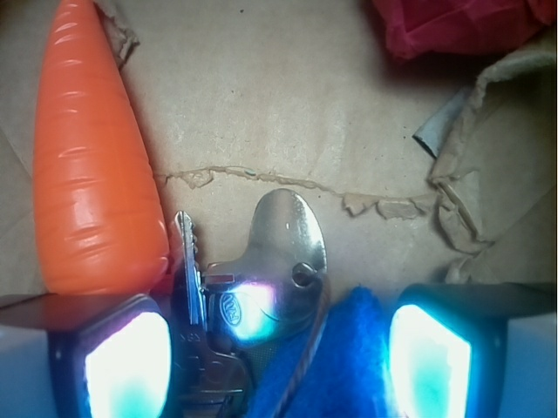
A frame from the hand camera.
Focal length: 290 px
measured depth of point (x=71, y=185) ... 6 cm.
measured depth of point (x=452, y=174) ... 7 cm.
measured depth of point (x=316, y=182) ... 8 cm.
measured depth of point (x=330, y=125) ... 8 cm.
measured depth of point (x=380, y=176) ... 8 cm.
